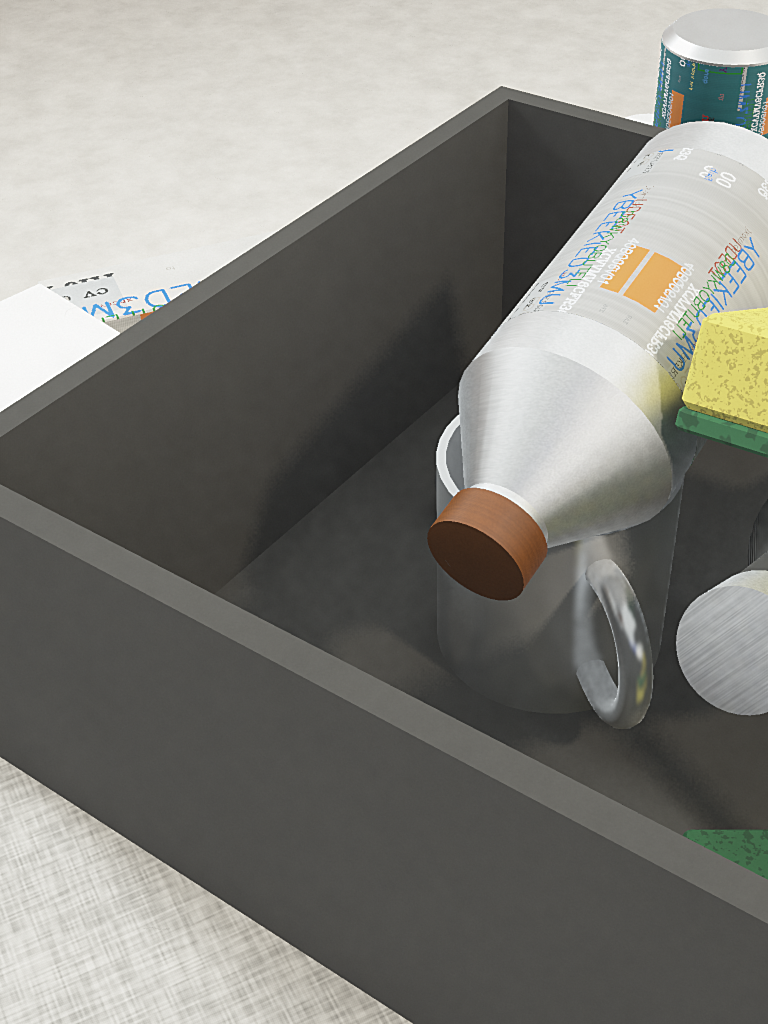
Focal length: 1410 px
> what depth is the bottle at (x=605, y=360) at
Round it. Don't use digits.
fifteen inches
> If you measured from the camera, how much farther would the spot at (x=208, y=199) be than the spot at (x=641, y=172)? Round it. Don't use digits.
seventy-seven inches
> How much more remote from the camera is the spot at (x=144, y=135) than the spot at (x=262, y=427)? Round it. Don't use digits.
eighty-two inches
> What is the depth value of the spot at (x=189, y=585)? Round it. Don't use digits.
fourteen inches
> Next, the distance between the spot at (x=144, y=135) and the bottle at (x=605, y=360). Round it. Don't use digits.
ninety-three inches
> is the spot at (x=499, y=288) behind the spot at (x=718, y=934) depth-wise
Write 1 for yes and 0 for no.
1
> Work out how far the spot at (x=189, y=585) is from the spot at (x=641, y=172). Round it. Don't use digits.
eight inches
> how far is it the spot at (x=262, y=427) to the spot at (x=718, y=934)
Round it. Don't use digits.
eleven inches
